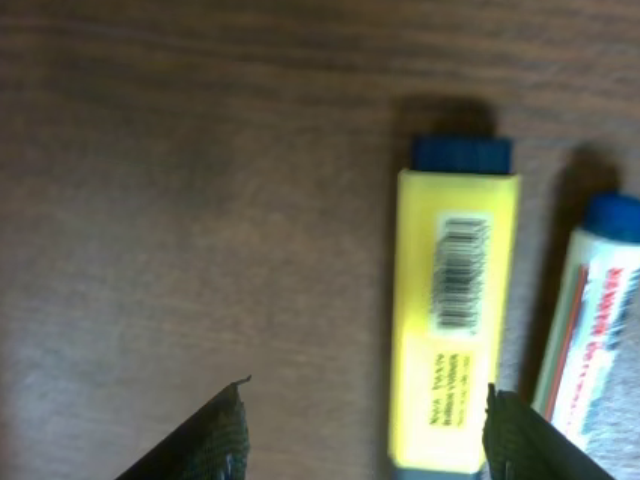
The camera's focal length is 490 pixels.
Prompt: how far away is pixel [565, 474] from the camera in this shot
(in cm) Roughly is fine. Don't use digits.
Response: six centimetres

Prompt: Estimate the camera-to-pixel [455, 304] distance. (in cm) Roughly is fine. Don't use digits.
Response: eleven centimetres

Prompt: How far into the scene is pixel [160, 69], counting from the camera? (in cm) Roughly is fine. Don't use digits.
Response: twelve centimetres

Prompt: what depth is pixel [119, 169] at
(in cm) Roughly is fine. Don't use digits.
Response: thirteen centimetres

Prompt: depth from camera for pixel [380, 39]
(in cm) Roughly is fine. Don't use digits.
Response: eleven centimetres

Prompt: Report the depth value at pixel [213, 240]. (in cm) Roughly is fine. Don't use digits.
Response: thirteen centimetres

